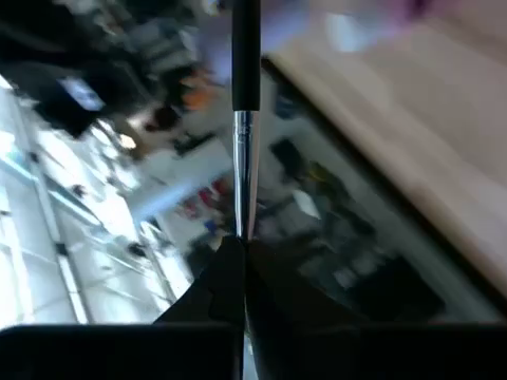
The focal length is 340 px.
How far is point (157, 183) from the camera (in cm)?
494.0
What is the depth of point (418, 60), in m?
0.296
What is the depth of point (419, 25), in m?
0.276
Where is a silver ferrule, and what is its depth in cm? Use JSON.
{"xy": [246, 127], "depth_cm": 9.9}
